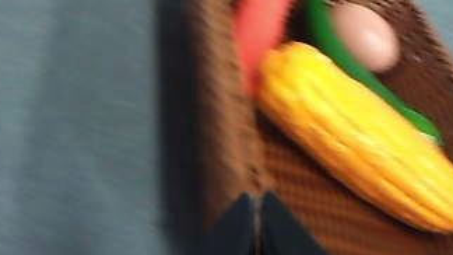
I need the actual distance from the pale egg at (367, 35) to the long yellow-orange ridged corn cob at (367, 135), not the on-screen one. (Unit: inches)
5.3
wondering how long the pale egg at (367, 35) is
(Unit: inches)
2.3
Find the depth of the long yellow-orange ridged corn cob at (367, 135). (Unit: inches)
12.4
